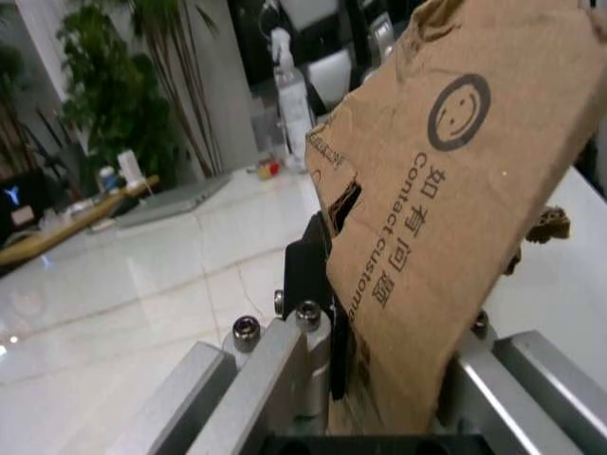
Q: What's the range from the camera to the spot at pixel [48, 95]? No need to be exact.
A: 2.9 meters
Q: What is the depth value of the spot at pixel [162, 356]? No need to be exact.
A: 0.3 meters
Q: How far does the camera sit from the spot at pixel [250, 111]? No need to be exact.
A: 2.7 meters
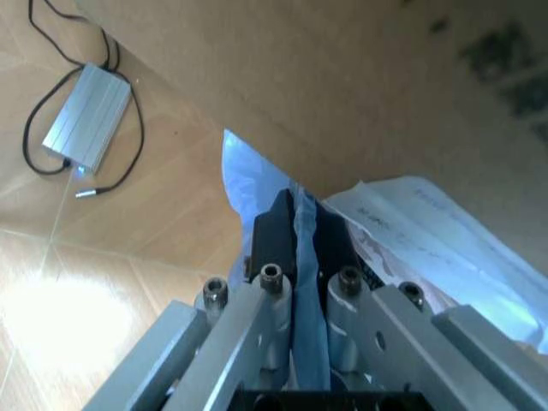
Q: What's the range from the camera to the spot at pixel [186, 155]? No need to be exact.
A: 1.0 meters
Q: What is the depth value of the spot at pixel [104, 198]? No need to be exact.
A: 0.8 meters
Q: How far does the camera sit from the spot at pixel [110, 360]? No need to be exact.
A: 0.7 meters
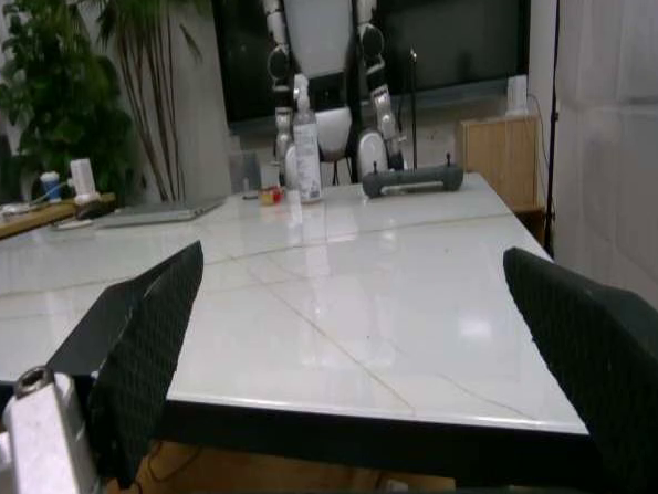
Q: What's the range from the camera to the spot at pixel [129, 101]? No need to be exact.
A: 2.7 meters
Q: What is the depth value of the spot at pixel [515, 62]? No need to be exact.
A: 2.1 meters
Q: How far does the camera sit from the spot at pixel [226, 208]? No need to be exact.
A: 0.9 meters
